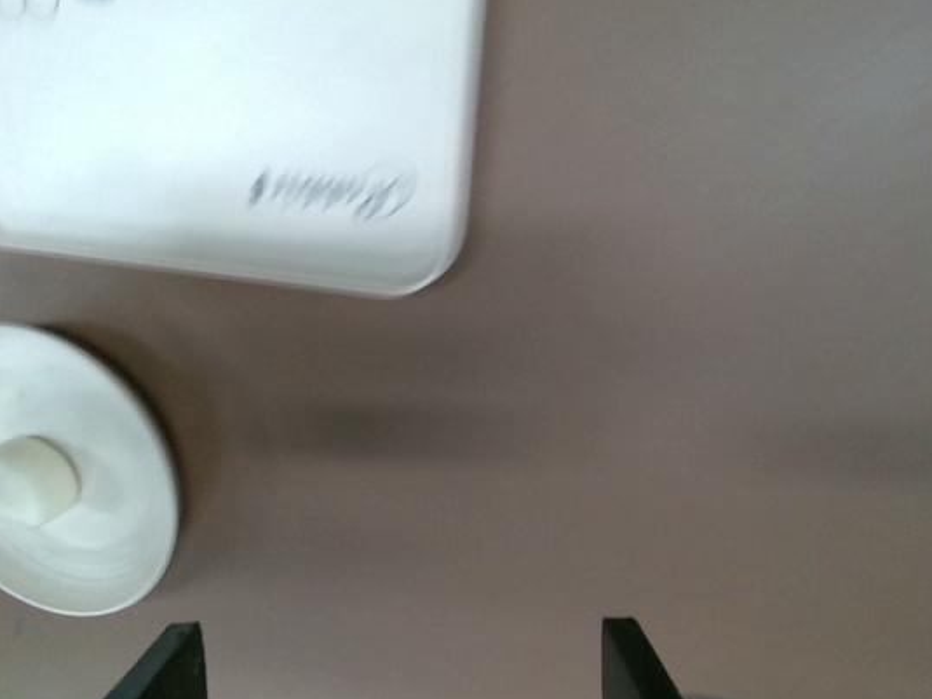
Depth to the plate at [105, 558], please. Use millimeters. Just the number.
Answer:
433
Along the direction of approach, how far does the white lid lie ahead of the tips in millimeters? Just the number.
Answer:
234
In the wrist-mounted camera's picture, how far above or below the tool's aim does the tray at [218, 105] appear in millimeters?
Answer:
up 180
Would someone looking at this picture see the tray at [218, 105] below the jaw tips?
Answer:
no
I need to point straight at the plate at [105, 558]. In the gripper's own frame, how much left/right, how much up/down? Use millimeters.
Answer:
left 209, down 83
